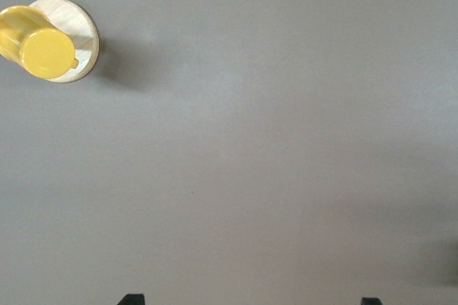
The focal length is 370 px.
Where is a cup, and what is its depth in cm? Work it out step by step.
Position in the image: (24, 37)
Edge pixels: (16, 62), (51, 23)
Size in the image = sqrt((51 - 16)^2 + (62 - 23)^2) = 52 px
Real size ≈ 6.6 cm
Depth = focal length * real size / size in the image = 370 * 6.6 / 52 = 47.0 cm
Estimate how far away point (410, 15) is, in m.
0.57
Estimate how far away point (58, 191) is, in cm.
64.4
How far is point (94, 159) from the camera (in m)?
0.63
